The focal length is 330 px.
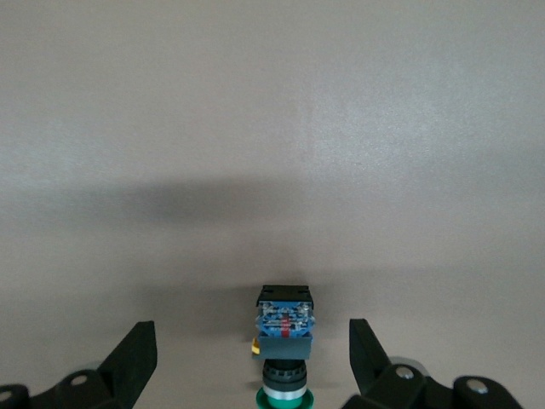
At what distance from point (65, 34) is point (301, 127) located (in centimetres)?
16.2

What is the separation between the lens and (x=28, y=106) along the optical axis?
0.701 ft

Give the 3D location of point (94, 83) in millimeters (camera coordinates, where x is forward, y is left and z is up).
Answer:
(211, 116, 79)

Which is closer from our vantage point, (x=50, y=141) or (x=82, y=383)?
(x=82, y=383)

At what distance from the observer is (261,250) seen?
22.1cm

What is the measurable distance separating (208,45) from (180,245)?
130 millimetres

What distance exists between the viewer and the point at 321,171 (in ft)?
0.699

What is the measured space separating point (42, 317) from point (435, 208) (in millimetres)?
280

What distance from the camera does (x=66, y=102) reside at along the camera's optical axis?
0.698 feet

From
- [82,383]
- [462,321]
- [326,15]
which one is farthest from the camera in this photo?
[462,321]

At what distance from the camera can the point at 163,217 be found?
0.220 metres

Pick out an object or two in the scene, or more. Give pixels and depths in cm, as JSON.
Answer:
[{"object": "button", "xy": [286, 341], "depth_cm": 19.4}]

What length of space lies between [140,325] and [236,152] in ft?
0.385

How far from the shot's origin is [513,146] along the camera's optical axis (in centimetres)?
20.7

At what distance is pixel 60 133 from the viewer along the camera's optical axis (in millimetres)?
215

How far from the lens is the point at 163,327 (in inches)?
9.02

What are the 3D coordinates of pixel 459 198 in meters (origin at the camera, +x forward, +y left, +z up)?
(0.212, -0.120, 0.004)

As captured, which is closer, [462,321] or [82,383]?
[82,383]
